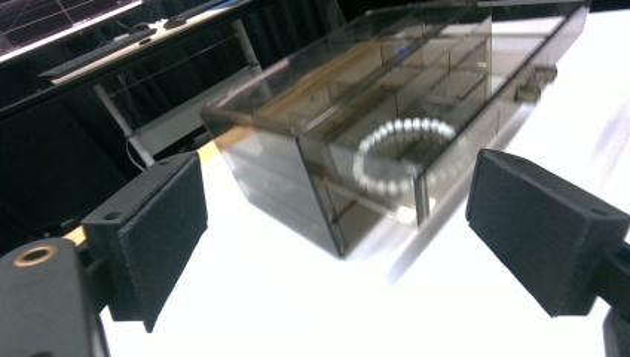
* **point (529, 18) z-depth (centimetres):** 25.9
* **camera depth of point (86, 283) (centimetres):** 5.6
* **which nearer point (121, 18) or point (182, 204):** point (182, 204)
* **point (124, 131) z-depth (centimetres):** 148.3
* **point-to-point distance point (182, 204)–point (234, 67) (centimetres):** 209.5
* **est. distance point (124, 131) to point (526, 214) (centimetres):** 170.2
